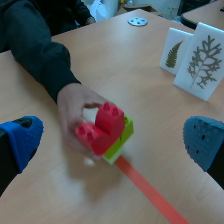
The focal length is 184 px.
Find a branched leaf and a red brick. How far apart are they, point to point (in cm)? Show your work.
Branched leaf: at (205, 62), depth: about 37.3 cm
Red brick: at (103, 127), depth: about 23.6 cm
Difference in the image plane: about 24.7 cm
Depth difference = 37.3 - 23.6 = 13.7 cm
Distance = sqrt(difference in the image plane^2 + depth difference^2) = sqrt(24.7^2 + 13.7^2) = 28.2 cm
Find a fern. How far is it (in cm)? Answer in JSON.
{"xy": [174, 54], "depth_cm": 45.3}
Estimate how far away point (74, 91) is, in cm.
30.7
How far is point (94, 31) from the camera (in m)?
0.61
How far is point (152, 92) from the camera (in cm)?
42.7
